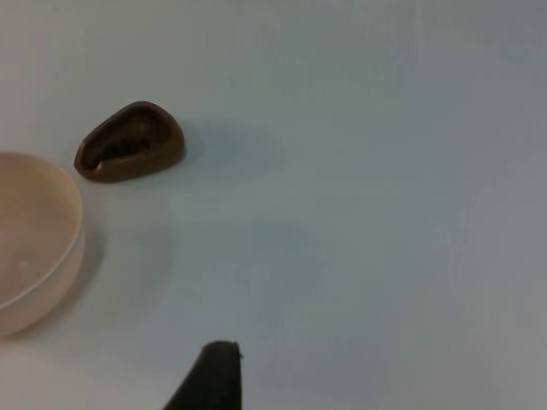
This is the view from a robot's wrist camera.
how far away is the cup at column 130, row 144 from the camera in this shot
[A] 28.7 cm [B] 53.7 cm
[B]

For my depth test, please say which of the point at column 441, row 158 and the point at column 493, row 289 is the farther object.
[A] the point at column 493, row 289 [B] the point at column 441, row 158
[B]

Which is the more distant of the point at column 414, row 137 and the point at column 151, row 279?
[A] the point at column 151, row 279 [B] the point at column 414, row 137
[B]

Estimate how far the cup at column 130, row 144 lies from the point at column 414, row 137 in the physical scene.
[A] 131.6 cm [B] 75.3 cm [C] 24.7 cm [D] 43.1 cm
[C]

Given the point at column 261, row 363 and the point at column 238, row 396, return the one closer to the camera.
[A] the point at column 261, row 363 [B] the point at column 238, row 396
[B]

